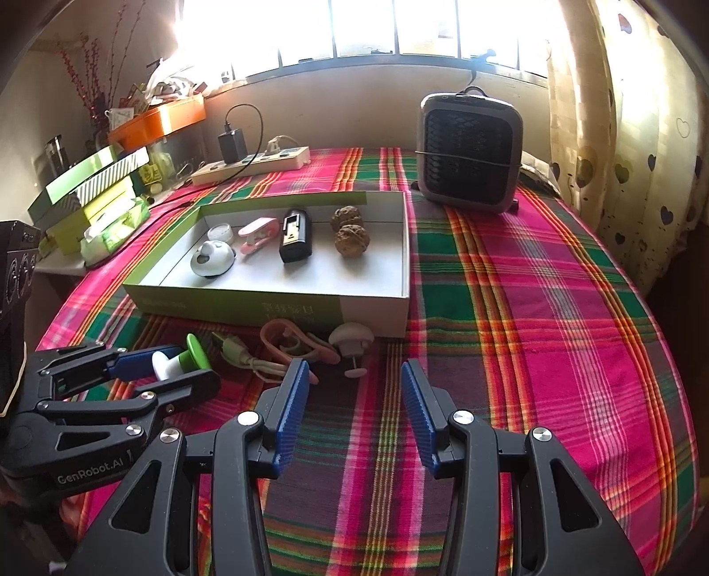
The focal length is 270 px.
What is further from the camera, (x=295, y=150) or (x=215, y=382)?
(x=295, y=150)

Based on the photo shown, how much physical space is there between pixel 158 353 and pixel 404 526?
166 millimetres

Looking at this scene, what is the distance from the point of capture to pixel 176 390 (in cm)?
11.3

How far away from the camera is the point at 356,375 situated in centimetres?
14.6

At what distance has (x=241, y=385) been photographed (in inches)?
6.01

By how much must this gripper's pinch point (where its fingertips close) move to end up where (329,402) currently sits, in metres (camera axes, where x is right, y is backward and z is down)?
(-0.013, -0.014, 0.022)

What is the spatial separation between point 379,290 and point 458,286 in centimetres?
6.2

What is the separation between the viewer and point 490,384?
13.9cm

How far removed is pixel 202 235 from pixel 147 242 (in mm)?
124

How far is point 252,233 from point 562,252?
0.31 metres

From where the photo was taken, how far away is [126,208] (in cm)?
33.9

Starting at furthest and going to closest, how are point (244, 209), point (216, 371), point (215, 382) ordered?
point (244, 209) → point (216, 371) → point (215, 382)

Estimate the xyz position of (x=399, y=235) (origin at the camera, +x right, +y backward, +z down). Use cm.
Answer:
(4.4, -24.9, -5.8)

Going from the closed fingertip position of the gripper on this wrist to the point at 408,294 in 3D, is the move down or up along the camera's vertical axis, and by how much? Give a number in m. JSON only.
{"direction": "up", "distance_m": 0.038}

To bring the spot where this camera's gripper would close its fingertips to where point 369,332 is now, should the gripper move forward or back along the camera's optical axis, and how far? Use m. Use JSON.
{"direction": "forward", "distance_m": 0.023}

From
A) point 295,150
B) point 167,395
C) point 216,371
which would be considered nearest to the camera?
point 167,395

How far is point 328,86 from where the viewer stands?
0.48 metres

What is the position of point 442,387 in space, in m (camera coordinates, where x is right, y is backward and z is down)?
(0.051, -0.143, 0.051)

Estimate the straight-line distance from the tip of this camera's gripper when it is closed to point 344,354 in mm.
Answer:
22

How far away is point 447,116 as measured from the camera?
222 mm

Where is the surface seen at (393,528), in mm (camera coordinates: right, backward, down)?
(19, -91, 106)

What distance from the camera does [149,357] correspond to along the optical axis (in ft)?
0.45

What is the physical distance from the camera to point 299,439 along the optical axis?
0.419ft

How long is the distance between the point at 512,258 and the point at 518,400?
0.466 ft

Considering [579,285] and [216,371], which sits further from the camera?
[579,285]

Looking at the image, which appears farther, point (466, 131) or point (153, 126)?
point (153, 126)

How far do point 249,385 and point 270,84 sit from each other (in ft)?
2.21
